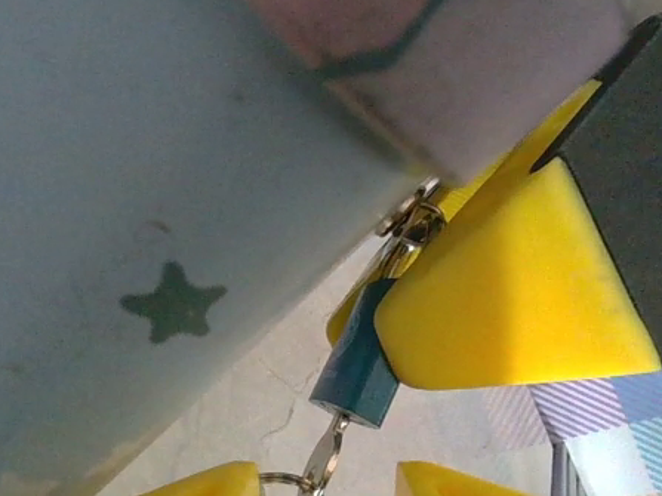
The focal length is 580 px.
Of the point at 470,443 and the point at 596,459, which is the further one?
the point at 596,459

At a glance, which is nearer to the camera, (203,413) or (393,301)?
(393,301)

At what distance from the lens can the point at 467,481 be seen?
3.17 inches

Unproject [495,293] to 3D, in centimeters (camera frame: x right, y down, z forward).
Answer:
(2.5, 0.7, 8.9)

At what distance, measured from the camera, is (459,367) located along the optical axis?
0.301 ft

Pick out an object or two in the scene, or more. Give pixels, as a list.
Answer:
- smooth tin box (82, 212)

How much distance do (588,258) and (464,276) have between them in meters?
0.02

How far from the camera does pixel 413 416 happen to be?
0.32 meters

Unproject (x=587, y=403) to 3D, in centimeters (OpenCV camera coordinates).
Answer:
(30.2, 18.4, 67.9)

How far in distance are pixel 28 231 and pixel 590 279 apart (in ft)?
0.25

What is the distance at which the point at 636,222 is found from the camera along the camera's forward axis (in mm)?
91

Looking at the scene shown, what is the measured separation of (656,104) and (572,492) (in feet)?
2.10

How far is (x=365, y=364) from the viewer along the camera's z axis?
0.10 meters

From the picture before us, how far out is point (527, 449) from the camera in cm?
52.2

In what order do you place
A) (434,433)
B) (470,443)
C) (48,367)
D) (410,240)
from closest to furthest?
(48,367)
(410,240)
(434,433)
(470,443)

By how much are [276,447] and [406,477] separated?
12.7 centimetres

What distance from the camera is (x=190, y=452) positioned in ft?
0.54

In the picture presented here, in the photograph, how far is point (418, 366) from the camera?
94mm
